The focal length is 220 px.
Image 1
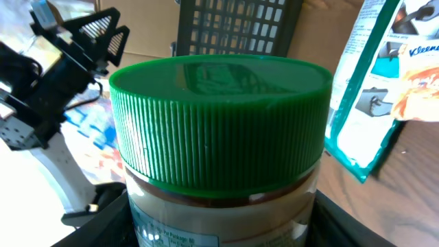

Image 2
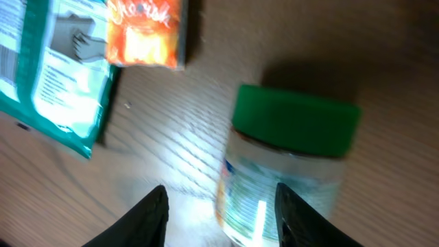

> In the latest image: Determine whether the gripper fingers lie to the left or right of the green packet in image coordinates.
right
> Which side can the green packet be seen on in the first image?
right
